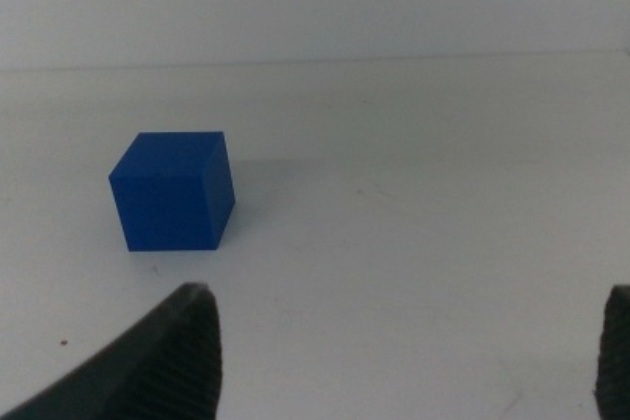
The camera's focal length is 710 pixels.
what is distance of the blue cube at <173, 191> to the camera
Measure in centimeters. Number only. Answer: 39.1
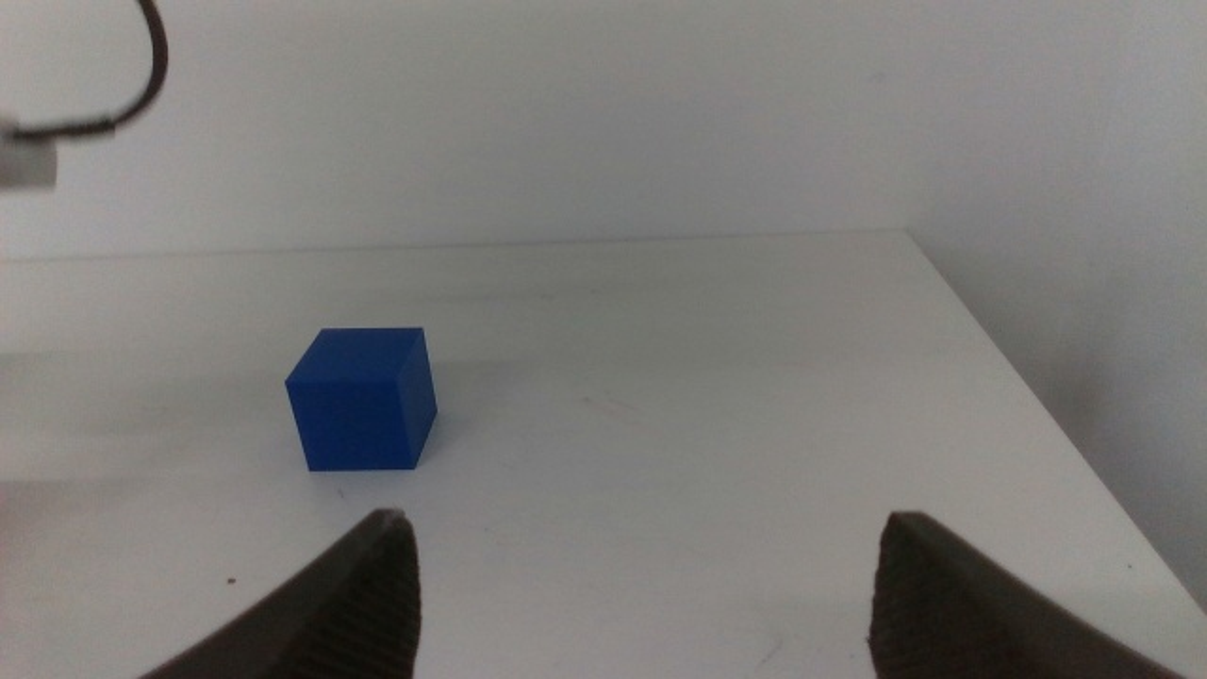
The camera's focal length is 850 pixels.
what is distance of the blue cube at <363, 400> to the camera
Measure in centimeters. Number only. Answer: 39.1
